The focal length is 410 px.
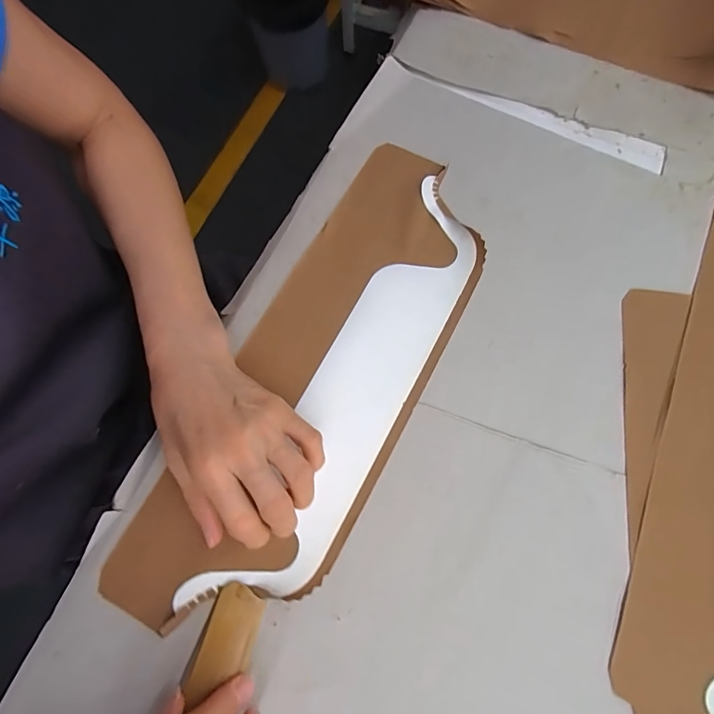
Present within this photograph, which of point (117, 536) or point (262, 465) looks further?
point (117, 536)

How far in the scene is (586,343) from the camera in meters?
0.321

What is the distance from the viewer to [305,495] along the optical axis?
0.258 m

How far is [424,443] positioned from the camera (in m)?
0.298

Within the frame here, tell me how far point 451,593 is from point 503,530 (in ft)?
0.178

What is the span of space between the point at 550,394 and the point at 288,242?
24.3cm

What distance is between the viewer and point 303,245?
0.350m

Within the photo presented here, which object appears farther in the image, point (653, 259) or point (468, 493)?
point (653, 259)

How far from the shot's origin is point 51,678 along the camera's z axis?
0.847ft

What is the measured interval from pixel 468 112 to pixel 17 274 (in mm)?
373

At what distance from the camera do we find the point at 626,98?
401 millimetres

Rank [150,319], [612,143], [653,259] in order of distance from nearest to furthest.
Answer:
[150,319], [653,259], [612,143]

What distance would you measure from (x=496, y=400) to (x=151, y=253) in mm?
267

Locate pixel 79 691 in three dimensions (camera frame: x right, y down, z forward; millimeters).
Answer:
(-173, 209, 258)

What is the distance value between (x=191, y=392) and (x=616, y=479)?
0.291 m

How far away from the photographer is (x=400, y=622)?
26.9 centimetres

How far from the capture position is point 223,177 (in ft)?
4.868

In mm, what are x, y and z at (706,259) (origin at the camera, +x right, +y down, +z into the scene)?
(286, -80, 337)

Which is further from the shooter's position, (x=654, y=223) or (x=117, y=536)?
(x=654, y=223)

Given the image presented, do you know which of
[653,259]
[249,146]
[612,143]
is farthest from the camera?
[249,146]

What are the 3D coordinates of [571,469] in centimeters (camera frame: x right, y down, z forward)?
(15.0, 7.9, 28.9)

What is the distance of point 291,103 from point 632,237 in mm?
1307

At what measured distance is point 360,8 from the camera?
135.4 centimetres
